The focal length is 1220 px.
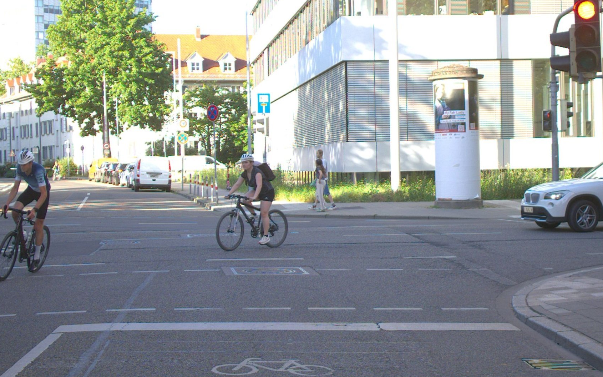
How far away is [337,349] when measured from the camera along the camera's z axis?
10.2 metres

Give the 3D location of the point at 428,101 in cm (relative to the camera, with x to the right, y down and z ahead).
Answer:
(493, -336, 4730)

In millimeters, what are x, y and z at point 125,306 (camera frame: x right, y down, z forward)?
(-1866, 1244, 12945)

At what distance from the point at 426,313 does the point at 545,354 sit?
267 cm

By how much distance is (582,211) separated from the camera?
2409 cm

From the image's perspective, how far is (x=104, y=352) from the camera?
9.92 m

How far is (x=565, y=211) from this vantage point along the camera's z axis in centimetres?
2406

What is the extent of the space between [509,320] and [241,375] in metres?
4.19

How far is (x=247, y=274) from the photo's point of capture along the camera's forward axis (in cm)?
1621

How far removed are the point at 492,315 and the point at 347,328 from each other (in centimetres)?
180

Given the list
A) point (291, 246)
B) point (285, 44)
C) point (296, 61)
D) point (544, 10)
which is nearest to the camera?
point (291, 246)

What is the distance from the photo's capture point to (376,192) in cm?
4063

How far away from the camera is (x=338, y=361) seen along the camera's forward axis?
967cm

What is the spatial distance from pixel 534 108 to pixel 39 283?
3467 centimetres

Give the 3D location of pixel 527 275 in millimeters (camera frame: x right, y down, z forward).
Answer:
(3010, 1152, 16246)

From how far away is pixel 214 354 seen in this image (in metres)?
9.85

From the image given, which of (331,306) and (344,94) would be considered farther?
(344,94)

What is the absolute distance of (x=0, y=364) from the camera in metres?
9.55

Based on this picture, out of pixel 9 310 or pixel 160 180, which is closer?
pixel 9 310

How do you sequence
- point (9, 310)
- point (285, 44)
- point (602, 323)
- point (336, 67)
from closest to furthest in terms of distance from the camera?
point (602, 323)
point (9, 310)
point (336, 67)
point (285, 44)

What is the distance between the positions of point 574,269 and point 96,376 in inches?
390

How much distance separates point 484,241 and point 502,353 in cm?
1234

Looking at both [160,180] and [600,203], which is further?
[160,180]
